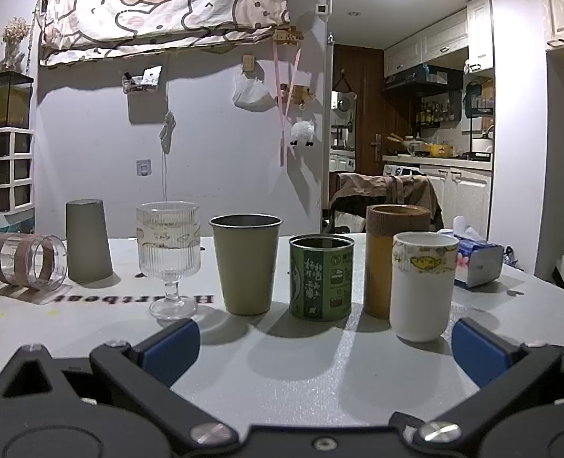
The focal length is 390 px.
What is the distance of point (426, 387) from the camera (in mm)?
275

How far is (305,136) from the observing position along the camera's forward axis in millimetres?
1338

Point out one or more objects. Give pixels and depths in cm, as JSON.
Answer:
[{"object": "tissue pack", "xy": [476, 262], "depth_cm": 47.7}]

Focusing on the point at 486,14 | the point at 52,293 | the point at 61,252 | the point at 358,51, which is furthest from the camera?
the point at 358,51

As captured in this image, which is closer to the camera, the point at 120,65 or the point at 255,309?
the point at 255,309

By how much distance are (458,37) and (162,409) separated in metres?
2.712

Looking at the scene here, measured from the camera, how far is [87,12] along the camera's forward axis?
3.744ft

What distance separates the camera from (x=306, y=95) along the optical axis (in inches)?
52.50

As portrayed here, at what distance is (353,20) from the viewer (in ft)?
8.532

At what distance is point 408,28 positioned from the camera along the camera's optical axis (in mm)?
2635

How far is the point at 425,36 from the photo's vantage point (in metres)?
2.570

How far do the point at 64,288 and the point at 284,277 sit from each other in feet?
1.050

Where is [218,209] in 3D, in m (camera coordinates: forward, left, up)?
(1.380, 0.227, 0.068)

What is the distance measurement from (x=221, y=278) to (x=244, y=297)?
0.035 meters

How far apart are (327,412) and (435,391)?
8.8cm

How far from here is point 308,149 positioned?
1380mm

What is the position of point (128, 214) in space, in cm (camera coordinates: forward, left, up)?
(133.9, 55.5, 5.1)

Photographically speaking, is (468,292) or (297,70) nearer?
(468,292)
